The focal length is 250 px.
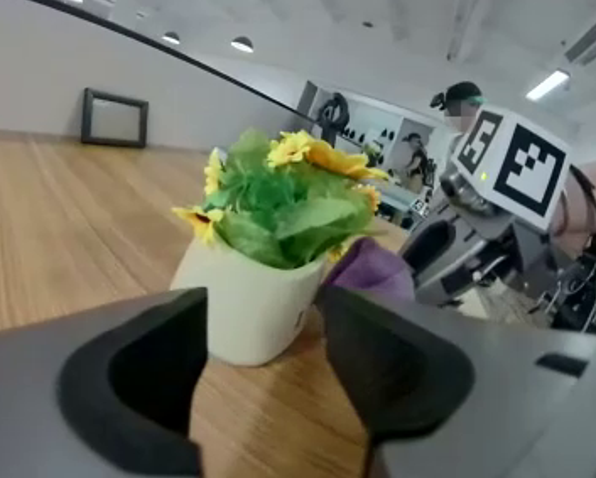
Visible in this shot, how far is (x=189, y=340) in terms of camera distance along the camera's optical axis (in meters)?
0.086

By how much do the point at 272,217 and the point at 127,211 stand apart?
0.217 meters

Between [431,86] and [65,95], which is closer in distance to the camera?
[65,95]

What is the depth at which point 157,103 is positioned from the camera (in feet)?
1.630

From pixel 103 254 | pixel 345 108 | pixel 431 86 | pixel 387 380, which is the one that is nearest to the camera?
pixel 387 380

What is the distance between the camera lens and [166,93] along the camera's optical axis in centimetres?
49.9

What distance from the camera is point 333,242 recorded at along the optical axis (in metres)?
0.179

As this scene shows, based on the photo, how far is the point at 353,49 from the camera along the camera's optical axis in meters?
4.538

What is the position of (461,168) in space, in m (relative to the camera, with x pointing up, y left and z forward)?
(0.052, -0.140, 0.194)

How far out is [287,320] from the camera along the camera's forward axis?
178 mm

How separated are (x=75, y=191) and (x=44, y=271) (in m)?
0.152

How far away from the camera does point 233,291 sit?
15.6 cm

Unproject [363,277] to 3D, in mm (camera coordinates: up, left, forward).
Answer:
(-35, -58, 230)

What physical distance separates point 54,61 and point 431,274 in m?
0.633

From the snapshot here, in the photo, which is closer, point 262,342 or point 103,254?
point 262,342

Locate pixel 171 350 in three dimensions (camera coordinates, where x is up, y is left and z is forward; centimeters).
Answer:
(-3.6, 3.8, 7.4)

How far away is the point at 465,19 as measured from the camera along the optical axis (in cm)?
274.2

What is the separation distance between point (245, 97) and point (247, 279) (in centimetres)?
79.7

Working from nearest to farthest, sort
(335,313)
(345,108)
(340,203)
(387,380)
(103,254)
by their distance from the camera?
(387,380)
(335,313)
(340,203)
(103,254)
(345,108)

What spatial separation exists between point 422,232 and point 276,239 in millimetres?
174

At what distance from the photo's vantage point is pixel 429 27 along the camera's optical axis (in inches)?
132.44

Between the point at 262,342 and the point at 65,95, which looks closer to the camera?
the point at 262,342

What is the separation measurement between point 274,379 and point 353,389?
0.101 m
